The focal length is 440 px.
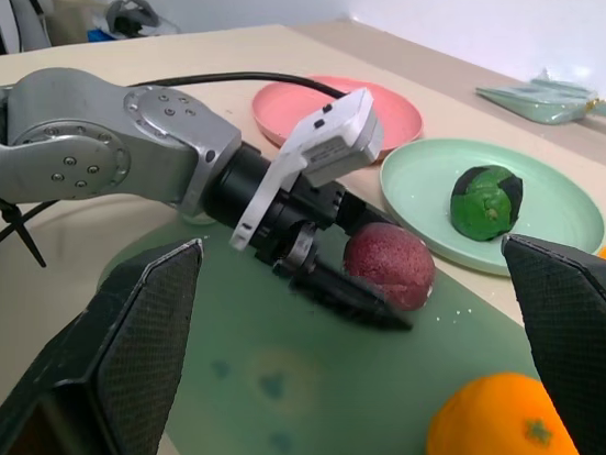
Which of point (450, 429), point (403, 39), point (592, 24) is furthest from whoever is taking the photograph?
point (403, 39)

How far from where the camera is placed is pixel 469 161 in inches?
17.57

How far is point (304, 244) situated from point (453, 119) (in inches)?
15.28

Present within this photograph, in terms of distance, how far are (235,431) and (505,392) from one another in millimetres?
129

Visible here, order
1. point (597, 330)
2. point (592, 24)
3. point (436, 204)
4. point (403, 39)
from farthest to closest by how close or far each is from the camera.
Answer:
point (403, 39), point (592, 24), point (436, 204), point (597, 330)

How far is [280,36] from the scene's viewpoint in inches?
29.93

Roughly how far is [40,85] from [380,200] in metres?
0.267

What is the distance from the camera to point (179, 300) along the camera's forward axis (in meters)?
0.086

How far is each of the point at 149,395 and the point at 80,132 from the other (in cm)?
17.1

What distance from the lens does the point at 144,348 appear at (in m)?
0.069

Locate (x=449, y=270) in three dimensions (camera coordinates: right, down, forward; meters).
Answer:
(0.110, 0.032, 0.323)

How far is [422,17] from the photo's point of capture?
2.522 ft

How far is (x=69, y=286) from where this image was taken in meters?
0.277

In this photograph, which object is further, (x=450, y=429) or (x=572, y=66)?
(x=572, y=66)

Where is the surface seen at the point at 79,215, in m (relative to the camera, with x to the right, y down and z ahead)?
(-0.171, -0.009, 0.332)

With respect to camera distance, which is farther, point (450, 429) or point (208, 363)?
point (208, 363)

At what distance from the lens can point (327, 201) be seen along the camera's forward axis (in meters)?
0.258

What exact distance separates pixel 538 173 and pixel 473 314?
203 mm

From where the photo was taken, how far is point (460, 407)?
187mm

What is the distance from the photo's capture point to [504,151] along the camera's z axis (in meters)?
0.438

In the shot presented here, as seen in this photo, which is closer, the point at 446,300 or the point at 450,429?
the point at 450,429

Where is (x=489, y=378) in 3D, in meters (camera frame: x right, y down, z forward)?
(0.085, 0.069, 0.196)

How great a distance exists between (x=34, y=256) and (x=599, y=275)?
1.001ft
